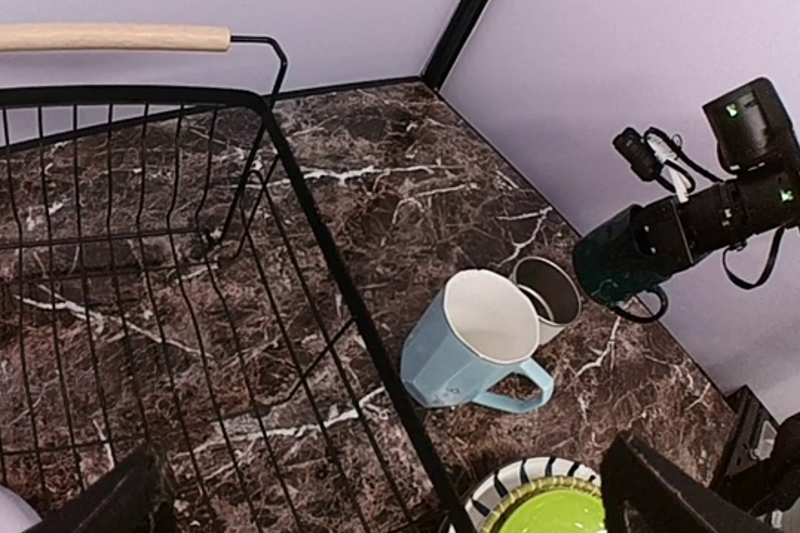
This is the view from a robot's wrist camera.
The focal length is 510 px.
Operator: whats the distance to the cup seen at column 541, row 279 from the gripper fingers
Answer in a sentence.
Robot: From the fingertips, the distance to the cup seen at column 541, row 279 comes to 0.422 m.
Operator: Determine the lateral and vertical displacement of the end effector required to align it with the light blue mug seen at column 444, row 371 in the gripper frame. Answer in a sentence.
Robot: In gripper coordinates, pointing the fingers straight at the light blue mug seen at column 444, row 371 calls for a shift of 0.045 m to the right and 0.169 m down.
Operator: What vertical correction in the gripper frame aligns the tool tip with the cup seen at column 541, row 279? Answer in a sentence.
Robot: In the end effector's frame, the vertical correction needed to align with the cup seen at column 541, row 279 is 0.177 m down.
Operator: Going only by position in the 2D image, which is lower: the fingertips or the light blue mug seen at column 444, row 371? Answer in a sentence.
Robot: The fingertips are lower in the 2D image.
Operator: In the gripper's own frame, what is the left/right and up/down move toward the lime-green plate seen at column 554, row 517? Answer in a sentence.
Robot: The alignment correction needed for the lime-green plate seen at column 554, row 517 in the gripper's own frame is 0.132 m to the right and 0.264 m down.
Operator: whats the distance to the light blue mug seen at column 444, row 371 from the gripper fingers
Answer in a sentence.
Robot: From the fingertips, the distance to the light blue mug seen at column 444, row 371 comes to 0.276 m.
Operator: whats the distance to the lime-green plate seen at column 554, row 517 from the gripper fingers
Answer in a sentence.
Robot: From the fingertips, the distance to the lime-green plate seen at column 554, row 517 comes to 0.325 m.
